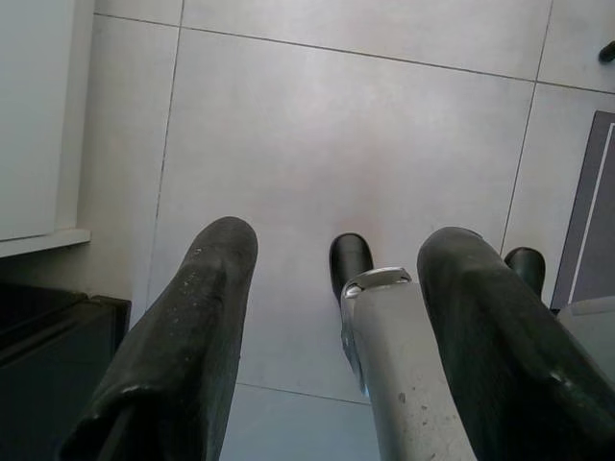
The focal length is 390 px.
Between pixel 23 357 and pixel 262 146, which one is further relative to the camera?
pixel 262 146

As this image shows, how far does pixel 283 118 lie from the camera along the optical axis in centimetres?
63.2

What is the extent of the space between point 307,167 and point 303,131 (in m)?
0.06

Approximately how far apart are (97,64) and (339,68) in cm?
39.1

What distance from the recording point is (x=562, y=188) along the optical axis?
0.63 meters

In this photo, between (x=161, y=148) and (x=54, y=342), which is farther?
(x=161, y=148)

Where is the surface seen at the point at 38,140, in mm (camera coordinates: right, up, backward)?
(-357, 117, -511)

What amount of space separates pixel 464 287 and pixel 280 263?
585mm

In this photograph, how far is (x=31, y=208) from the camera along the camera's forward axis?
20.51 inches

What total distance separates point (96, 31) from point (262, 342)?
0.57 metres

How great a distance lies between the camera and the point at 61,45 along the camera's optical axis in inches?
20.65

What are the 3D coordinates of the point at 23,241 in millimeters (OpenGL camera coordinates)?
(-375, -16, -508)

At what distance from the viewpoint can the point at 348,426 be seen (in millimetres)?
676

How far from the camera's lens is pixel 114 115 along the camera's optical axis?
2.094ft

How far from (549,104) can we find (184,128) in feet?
1.93

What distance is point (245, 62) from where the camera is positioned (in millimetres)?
627

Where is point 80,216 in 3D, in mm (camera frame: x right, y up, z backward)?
(-385, 22, -651)

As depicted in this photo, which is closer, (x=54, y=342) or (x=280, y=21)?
(x=54, y=342)

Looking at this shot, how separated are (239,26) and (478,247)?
64.6 cm

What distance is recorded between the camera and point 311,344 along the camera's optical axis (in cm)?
66.5

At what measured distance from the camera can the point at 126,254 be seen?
659mm
